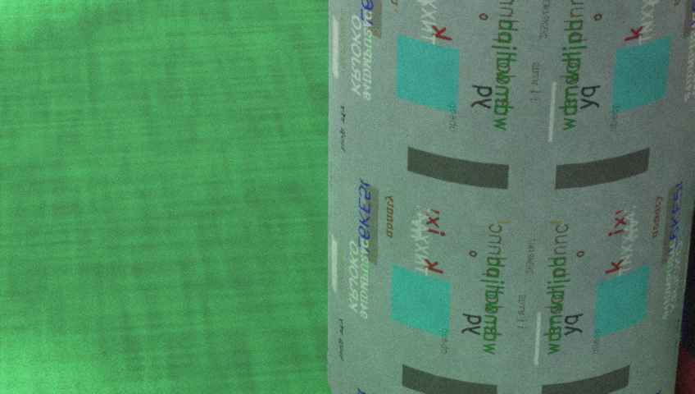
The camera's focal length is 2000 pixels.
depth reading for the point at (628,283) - 17.0 inches
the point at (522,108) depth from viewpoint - 15.9 inches
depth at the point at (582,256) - 16.7 inches
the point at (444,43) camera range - 15.8 inches
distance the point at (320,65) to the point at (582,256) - 9.5 inches
